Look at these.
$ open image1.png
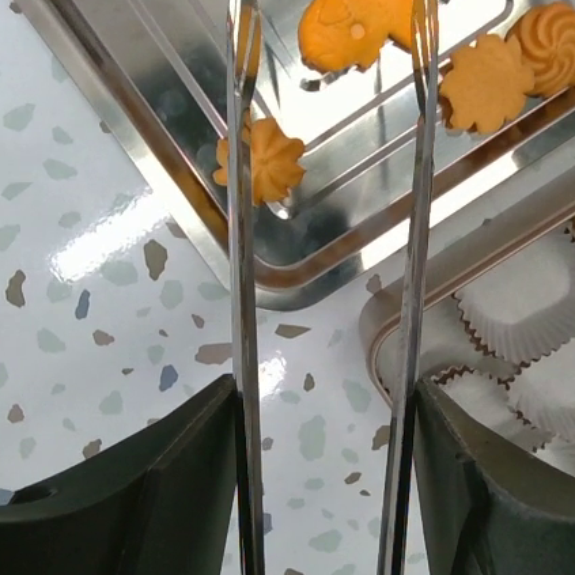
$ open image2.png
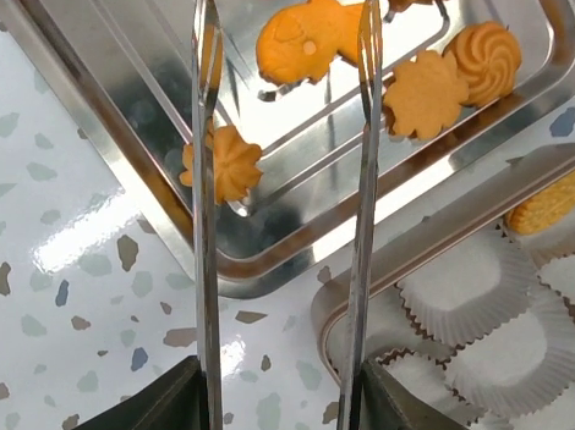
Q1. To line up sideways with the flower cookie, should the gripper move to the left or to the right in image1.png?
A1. right

